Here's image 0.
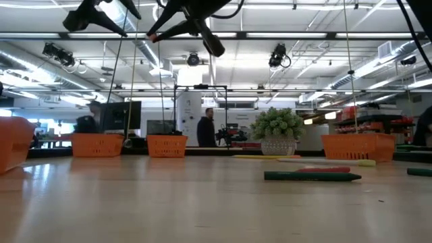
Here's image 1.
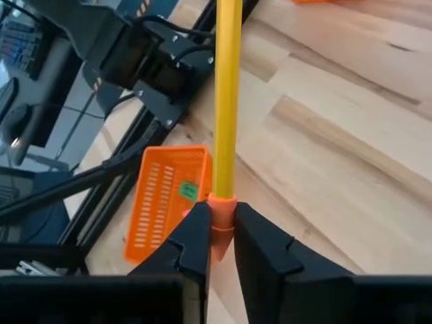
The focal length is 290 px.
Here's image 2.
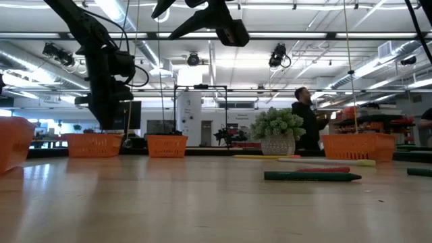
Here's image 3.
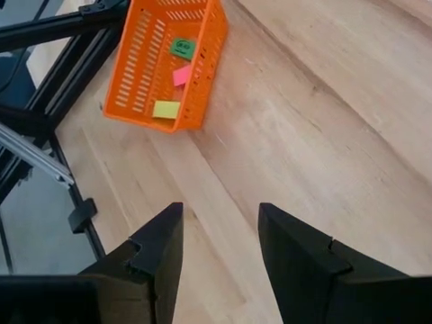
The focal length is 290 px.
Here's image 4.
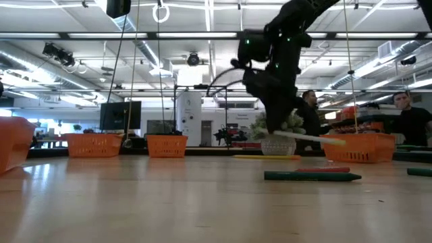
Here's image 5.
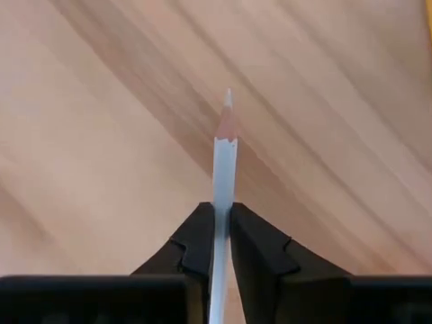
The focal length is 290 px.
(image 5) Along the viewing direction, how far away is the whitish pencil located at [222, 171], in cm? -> Close to 10.1 cm.
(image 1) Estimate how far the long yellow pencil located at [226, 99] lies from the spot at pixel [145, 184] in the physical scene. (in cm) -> Looks like 32.1 cm.
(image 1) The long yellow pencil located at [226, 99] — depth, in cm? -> I'd say 9.2 cm.
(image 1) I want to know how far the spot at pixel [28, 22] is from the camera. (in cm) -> It's roughly 79.2 cm from the lens.
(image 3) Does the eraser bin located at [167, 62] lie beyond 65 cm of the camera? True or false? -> False
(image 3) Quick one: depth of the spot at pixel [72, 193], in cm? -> I'd estimate 43.4 cm.
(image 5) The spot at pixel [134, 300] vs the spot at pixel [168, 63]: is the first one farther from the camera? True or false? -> False
